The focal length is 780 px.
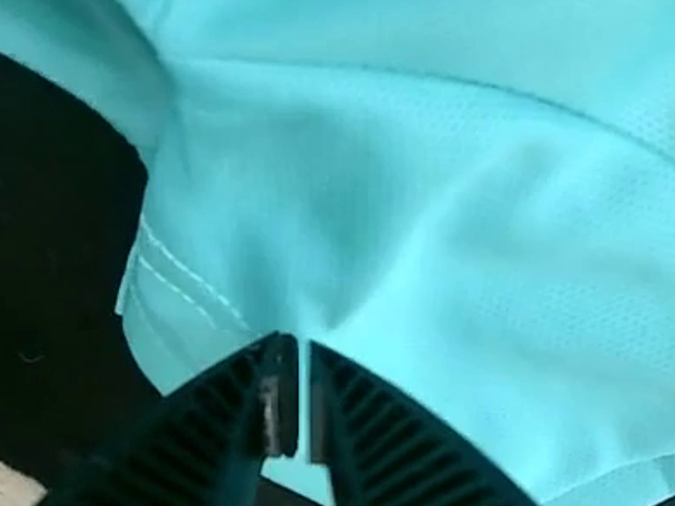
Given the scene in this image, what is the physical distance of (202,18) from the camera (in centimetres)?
12.3

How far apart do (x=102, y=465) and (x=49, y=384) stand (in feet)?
0.294

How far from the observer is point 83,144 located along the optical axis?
0.490 feet

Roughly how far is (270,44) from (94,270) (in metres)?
0.066

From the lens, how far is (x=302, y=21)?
0.124 meters

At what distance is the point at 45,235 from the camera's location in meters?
0.159

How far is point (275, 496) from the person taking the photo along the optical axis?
189mm

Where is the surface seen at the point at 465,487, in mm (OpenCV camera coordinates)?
(15, 27, 92)

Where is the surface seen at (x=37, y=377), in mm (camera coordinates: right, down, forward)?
(-68, 28, 176)

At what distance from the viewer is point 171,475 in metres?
0.095

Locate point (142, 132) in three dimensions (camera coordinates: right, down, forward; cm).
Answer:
(-3.5, -2.2, 14.0)

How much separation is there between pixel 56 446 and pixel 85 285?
47 mm

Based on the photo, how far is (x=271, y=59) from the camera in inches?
4.98

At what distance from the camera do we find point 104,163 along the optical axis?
0.151 metres

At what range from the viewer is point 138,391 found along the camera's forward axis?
0.580ft

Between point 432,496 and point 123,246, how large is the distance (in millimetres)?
92

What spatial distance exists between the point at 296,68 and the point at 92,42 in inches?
1.42
